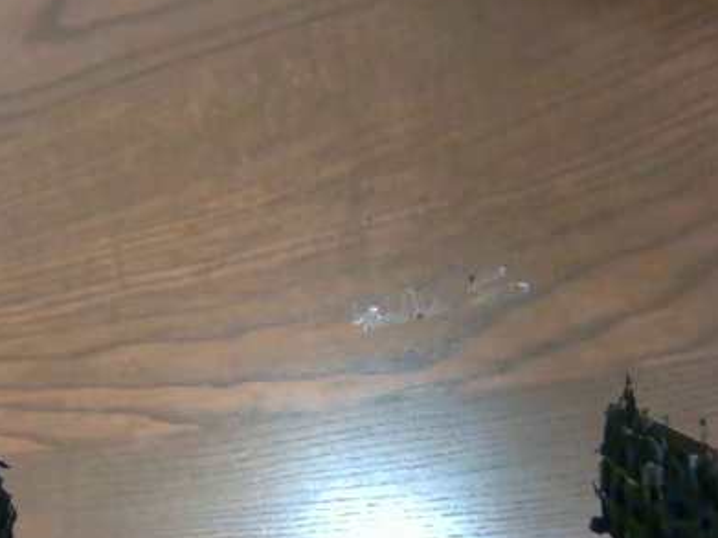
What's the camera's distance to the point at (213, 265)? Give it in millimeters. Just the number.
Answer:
310
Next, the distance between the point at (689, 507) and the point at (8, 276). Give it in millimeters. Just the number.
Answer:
365
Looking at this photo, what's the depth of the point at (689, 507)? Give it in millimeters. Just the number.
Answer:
79
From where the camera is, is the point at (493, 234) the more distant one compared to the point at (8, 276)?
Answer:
Nope.
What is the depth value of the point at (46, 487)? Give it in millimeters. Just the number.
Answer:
341
